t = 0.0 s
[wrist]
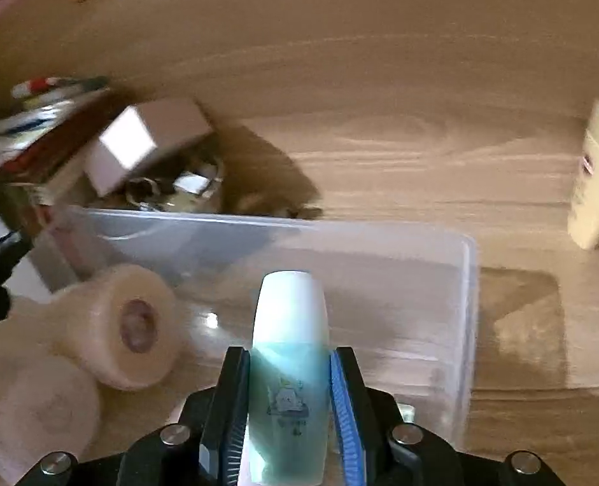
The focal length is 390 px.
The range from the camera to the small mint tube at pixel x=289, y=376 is 11 cm.
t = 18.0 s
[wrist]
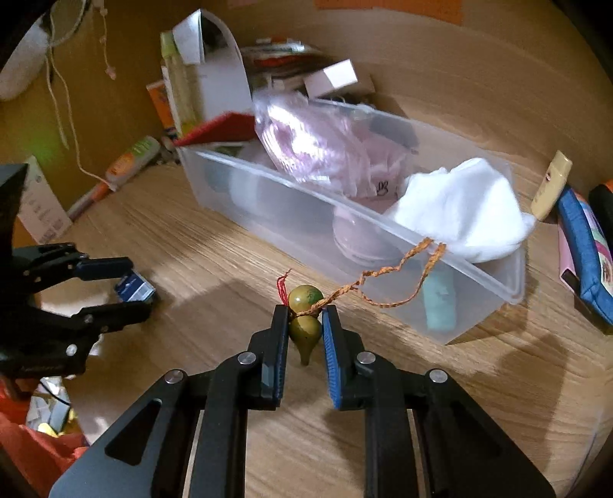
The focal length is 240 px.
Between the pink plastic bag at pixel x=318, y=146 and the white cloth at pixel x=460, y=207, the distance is 8 cm.
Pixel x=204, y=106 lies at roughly 30 cm from the camera.
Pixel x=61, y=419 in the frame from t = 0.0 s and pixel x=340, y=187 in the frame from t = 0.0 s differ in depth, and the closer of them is pixel x=61, y=419 in the frame from t = 0.0 s.
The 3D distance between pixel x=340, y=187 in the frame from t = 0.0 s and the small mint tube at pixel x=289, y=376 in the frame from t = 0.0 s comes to 22 cm.
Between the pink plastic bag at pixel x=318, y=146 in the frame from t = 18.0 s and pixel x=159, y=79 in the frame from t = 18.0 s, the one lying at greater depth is pixel x=159, y=79 in the frame from t = 18.0 s.
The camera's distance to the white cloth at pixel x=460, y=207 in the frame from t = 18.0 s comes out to 10 cm.
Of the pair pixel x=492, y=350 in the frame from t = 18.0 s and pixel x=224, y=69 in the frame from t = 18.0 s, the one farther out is pixel x=224, y=69 in the frame from t = 18.0 s.
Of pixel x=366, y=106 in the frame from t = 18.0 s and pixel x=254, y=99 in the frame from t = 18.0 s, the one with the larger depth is pixel x=366, y=106 in the frame from t = 18.0 s.
